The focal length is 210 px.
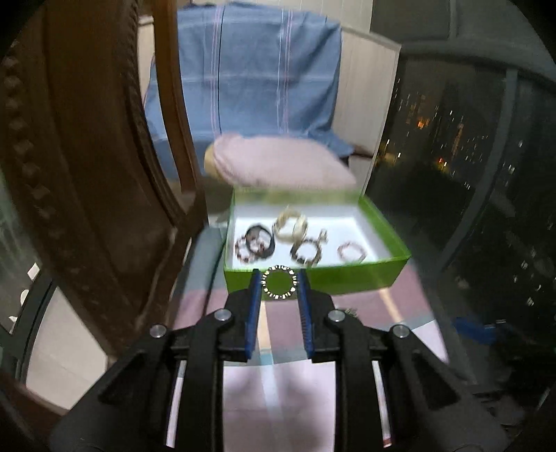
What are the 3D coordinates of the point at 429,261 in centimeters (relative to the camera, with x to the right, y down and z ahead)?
(68.8, 18.6, 77.9)

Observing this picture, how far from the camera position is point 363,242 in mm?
409

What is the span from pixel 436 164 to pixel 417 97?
38.8 cm

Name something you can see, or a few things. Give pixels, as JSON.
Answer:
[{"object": "studded ring", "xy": [279, 283]}]

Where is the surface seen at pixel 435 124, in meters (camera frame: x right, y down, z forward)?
(0.732, -0.447, 0.714)

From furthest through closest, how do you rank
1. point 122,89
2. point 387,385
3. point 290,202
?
point 290,202
point 122,89
point 387,385

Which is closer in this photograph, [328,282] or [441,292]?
[328,282]

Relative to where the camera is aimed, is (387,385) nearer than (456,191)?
Yes

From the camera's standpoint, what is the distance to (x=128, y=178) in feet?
0.524

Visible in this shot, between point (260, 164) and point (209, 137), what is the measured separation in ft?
1.517

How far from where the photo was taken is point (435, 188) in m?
0.761

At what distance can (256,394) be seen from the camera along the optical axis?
18.2cm

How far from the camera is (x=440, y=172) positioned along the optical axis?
726mm

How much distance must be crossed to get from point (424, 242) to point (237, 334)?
1040mm

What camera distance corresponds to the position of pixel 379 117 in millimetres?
1030

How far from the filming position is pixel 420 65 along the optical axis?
0.693m

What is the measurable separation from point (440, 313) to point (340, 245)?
71.7 centimetres

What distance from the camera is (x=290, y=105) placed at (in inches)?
36.66
